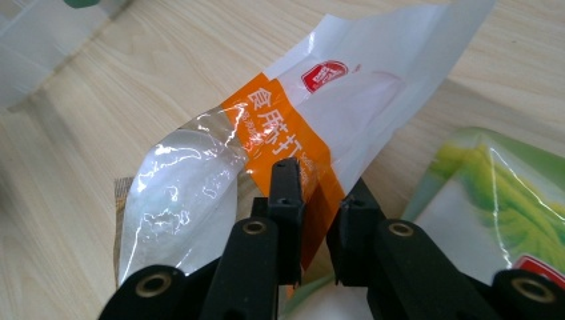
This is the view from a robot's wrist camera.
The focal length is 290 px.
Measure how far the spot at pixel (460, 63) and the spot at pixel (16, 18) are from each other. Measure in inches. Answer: It comes to 12.8in.
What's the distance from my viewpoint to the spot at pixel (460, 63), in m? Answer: Its depth is about 0.169m.
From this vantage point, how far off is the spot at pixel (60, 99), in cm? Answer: I'd say 26.4cm.
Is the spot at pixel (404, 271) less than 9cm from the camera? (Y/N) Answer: Y.
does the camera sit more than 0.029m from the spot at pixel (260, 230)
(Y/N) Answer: Y.
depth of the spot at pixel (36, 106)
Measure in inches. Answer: Looks like 10.6in.
